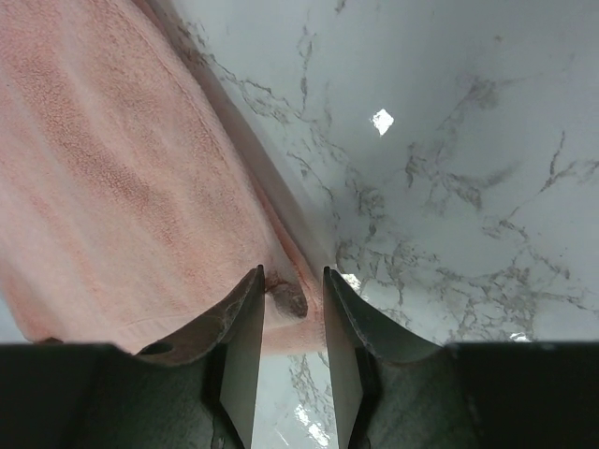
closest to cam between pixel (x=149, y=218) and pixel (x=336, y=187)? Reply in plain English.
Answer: From the camera's viewpoint, the closer of pixel (x=149, y=218) and pixel (x=336, y=187) is pixel (x=336, y=187).
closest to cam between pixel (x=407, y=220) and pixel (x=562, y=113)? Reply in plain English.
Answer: From the camera's viewpoint, the closer of pixel (x=407, y=220) and pixel (x=562, y=113) is pixel (x=562, y=113).
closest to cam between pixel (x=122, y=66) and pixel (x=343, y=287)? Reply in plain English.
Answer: From the camera's viewpoint, the closer of pixel (x=122, y=66) and pixel (x=343, y=287) is pixel (x=343, y=287).
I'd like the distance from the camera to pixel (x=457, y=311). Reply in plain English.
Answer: The distance between the lens and pixel (x=457, y=311) is 13.5 cm.
